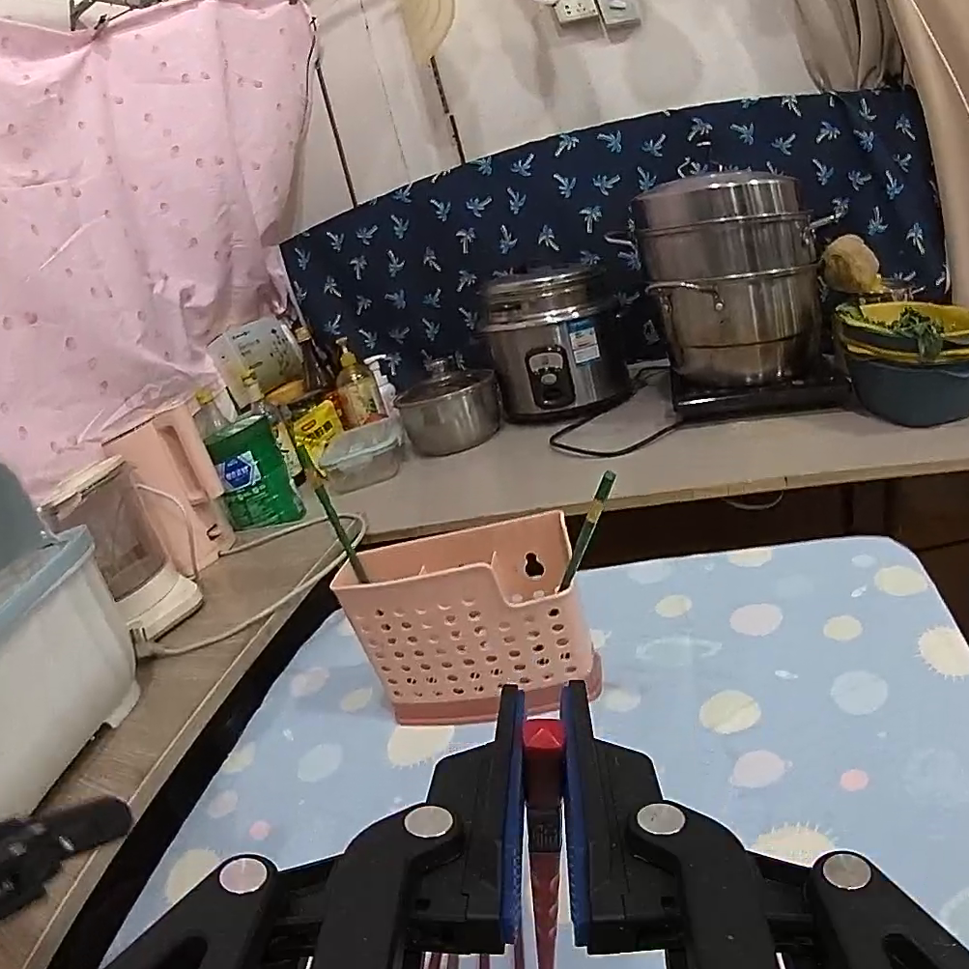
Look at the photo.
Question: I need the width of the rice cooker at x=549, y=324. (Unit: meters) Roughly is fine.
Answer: 0.23 metres

